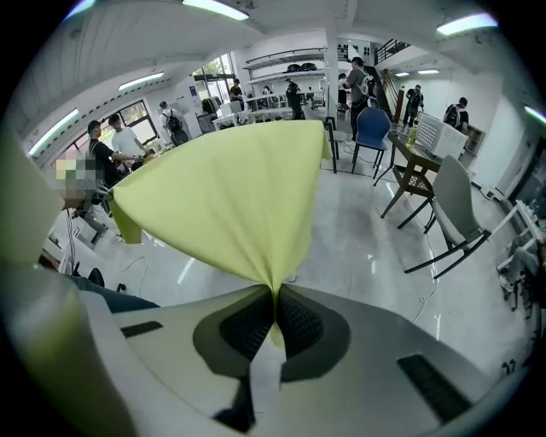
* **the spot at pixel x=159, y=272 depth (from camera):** 1163 mm
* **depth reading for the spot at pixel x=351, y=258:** 1018 mm
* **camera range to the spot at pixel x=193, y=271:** 1137 mm
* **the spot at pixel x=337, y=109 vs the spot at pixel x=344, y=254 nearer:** The spot at pixel x=344, y=254
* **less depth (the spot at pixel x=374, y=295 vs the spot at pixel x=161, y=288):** The spot at pixel x=374, y=295
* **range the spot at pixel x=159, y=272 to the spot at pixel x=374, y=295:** 2166 mm
